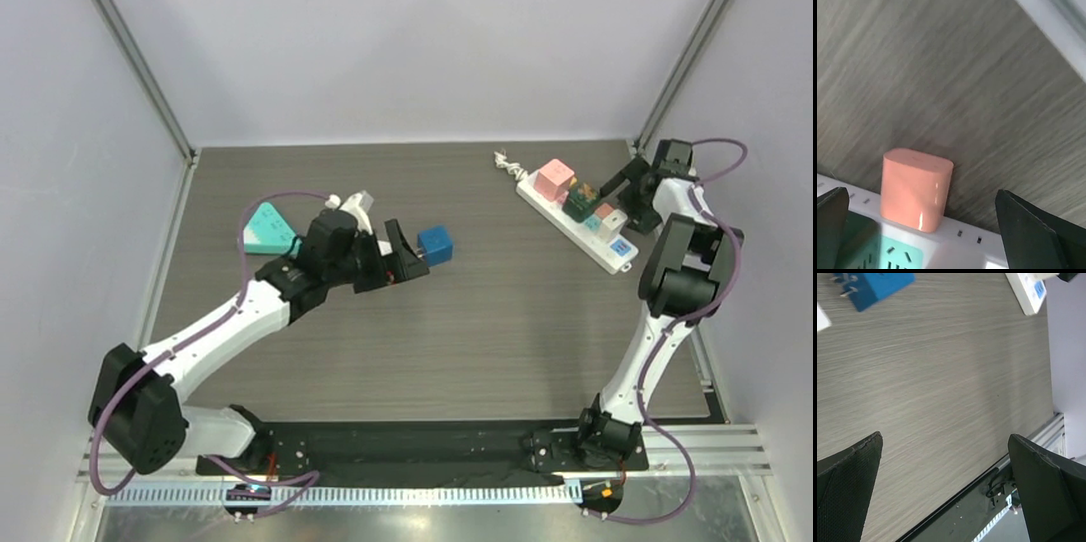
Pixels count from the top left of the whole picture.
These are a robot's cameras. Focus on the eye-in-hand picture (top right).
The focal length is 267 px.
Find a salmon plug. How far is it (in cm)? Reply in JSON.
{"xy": [916, 189], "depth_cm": 15.8}
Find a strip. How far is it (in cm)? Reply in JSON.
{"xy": [993, 237], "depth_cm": 17.2}
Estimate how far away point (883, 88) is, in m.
0.18
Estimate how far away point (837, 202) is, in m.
0.13
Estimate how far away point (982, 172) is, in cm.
17.1
